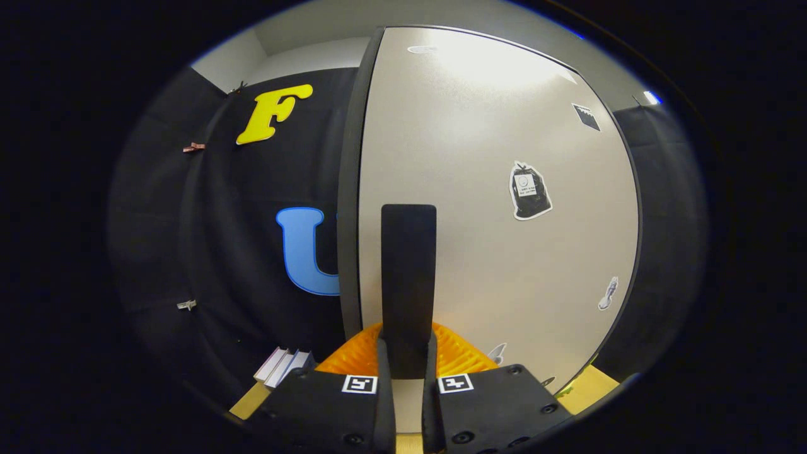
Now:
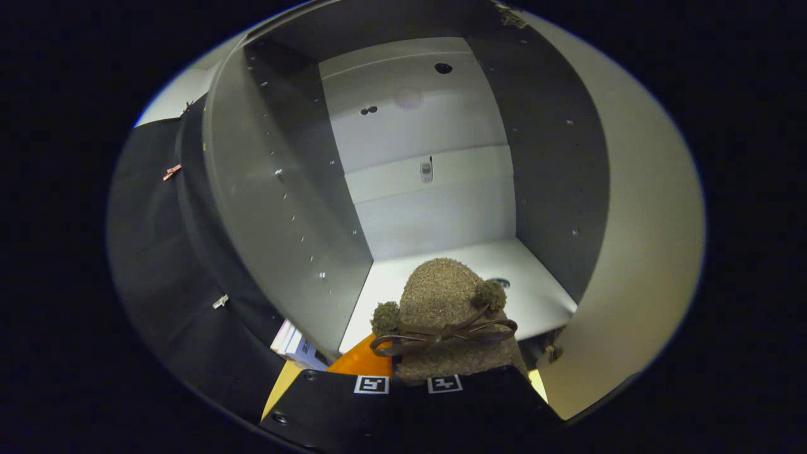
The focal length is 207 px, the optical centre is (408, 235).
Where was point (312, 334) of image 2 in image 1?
hidden
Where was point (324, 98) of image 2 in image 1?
hidden
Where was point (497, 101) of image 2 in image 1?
hidden
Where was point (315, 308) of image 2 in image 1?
hidden
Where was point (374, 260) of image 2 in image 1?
hidden
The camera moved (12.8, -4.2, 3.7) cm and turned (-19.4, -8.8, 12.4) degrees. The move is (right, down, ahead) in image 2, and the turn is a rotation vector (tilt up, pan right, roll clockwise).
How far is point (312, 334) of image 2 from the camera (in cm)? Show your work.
In image 1: hidden, so can't triangulate
Estimated depth ≈ 20.8 cm
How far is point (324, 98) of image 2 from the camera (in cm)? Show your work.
In image 1: hidden, so can't triangulate
Estimated depth ≈ 30.1 cm
